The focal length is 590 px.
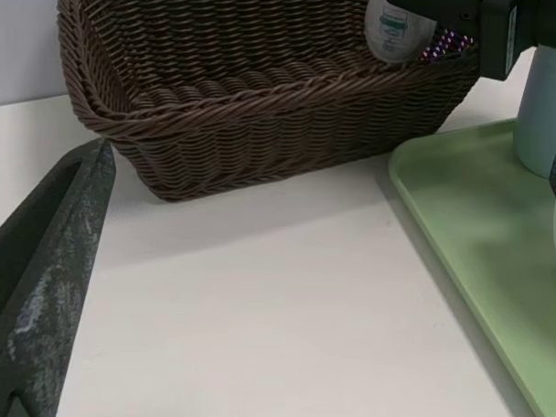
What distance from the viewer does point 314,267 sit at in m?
0.379

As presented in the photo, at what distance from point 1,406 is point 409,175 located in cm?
38.4

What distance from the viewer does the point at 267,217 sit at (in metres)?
0.412

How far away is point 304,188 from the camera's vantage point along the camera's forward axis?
43.1cm

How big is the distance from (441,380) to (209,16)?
0.336 metres

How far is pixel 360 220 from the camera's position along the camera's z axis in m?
0.407

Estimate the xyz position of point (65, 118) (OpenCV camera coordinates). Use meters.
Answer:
(-0.182, -0.077, 0.503)

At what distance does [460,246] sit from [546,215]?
0.233ft

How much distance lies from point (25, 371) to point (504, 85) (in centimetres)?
51.8

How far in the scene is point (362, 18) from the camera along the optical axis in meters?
0.532

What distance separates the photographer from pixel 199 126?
34.0 centimetres

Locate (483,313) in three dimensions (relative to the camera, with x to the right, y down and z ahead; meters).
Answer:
(0.116, 0.059, 0.335)

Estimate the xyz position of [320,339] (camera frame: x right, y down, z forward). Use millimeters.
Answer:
(25, 75, 342)

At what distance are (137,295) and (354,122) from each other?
18.1 cm

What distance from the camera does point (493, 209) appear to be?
40.6 centimetres

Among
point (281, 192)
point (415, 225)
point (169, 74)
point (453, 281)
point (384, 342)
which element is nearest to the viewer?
point (384, 342)

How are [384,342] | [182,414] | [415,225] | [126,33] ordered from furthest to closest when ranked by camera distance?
[126,33]
[415,225]
[384,342]
[182,414]

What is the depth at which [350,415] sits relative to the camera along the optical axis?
0.310 m

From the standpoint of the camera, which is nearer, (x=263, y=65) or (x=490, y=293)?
(x=490, y=293)

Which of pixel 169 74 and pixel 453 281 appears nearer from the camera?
pixel 453 281

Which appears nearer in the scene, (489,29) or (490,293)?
(489,29)

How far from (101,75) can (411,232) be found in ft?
0.802

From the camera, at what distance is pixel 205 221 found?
1.350 ft
